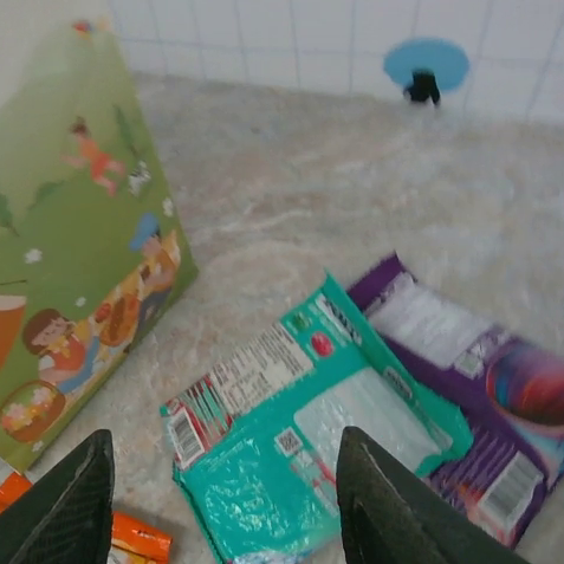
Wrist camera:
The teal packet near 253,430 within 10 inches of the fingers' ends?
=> yes
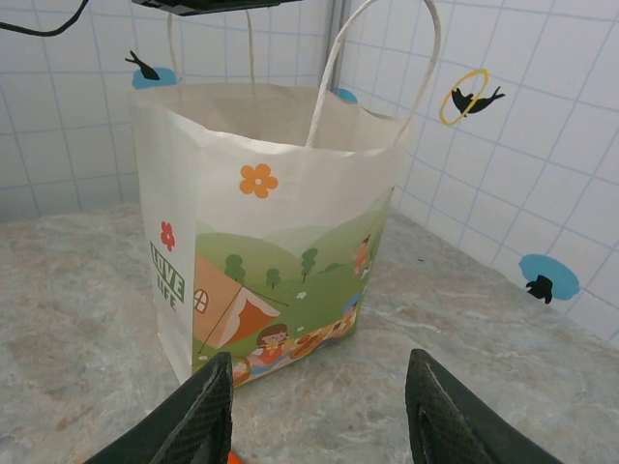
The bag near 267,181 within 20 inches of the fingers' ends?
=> yes
